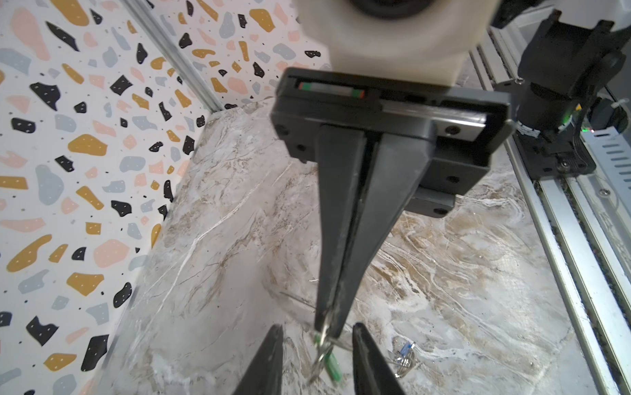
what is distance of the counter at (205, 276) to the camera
Approx. 44.1 centimeters.

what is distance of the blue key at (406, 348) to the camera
Approx. 28.5 centimeters.

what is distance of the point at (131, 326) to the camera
Approx. 43.9 centimeters.

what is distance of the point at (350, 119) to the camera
Approx. 9.5 centimeters.

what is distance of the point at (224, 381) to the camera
Approx. 33.3 centimeters.

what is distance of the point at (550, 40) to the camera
Approx. 27.5 centimeters.

